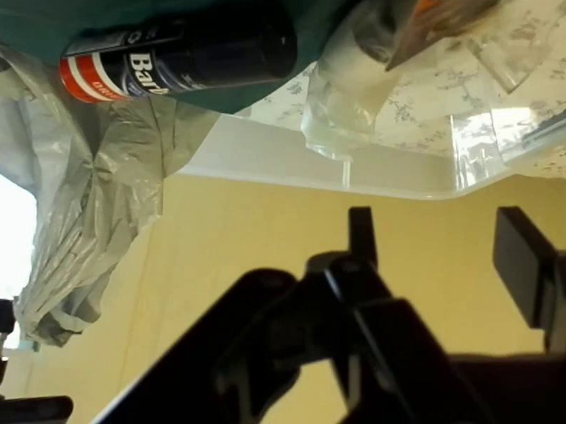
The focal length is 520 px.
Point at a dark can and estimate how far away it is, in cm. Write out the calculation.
Position in the image: (180, 53)
Edges: (173, 14), (182, 92)
Size in pixels = sqrt((182 - 173)**2 + (92 - 14)**2) = 79 px
True size ~ 3.7 cm
Depth = focal length * true size / size in pixels = 520 * 3.7 / 79 = 24.4 cm
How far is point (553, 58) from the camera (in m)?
0.658
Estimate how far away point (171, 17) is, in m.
0.249
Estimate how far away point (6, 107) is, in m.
0.369
